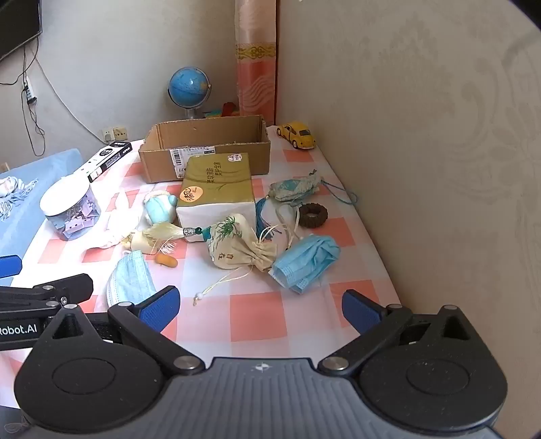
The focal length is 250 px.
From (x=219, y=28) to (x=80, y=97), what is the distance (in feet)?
2.92

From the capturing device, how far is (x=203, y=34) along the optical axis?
984 millimetres

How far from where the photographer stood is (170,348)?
2.39 inches

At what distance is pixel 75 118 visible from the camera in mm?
1122

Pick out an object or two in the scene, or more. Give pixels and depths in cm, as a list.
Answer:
- beige drawstring pouch (237, 247): 28.6 cm
- crumpled blue mask (306, 262): 26.2 cm
- cardboard box (210, 159): 36.6 cm

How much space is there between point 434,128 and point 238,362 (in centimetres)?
25.9

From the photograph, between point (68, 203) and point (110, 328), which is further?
point (68, 203)

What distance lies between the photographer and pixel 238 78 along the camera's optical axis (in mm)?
873

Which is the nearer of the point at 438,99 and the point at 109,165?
the point at 438,99

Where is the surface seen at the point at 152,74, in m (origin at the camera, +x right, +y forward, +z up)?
(-0.595, 1.084, 0.854)

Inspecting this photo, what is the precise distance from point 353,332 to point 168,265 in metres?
0.23

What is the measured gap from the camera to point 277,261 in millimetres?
257

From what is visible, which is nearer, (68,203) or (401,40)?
(401,40)

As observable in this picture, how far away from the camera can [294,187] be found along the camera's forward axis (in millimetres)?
374

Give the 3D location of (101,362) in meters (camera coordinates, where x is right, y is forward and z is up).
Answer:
(-0.040, 0.048, -0.033)

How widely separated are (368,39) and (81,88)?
5.015 feet

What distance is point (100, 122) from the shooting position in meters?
1.20

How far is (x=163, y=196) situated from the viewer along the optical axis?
1.081 feet
